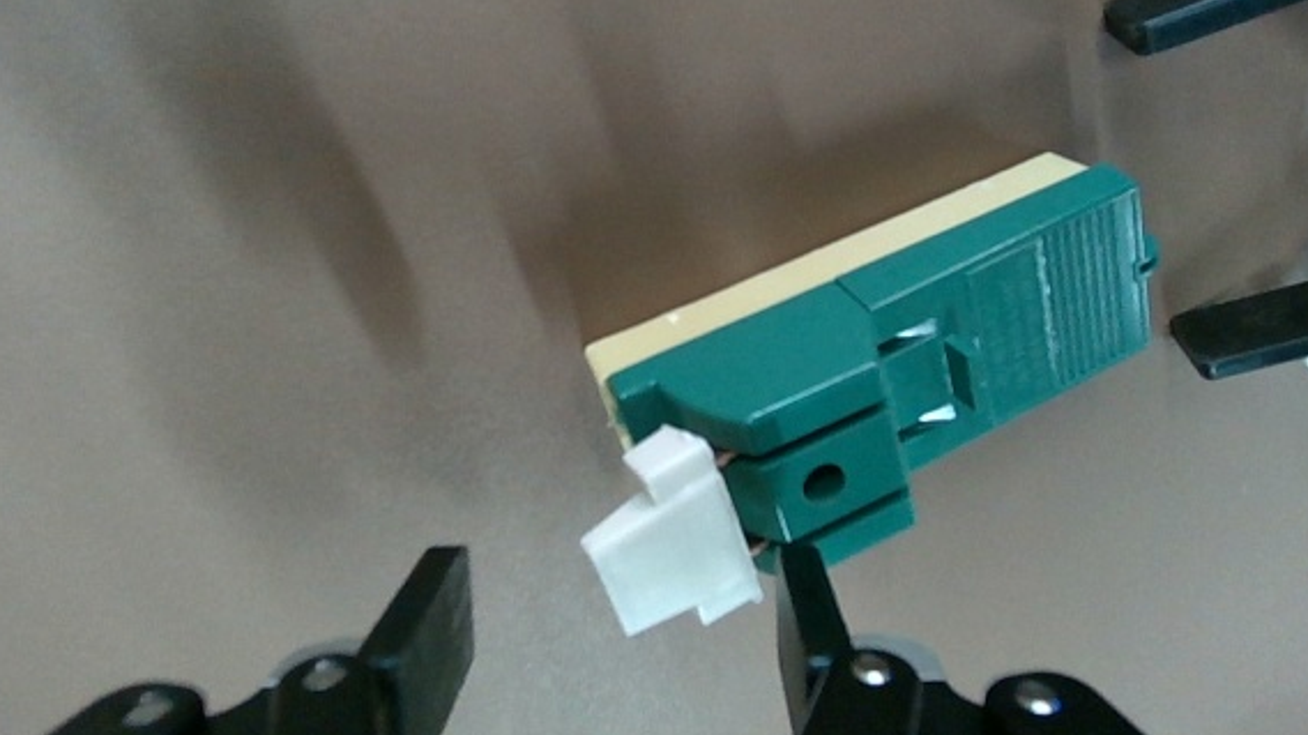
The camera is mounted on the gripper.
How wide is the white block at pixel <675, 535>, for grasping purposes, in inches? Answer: 1.0 inches
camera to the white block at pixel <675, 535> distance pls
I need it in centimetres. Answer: 15.3 centimetres
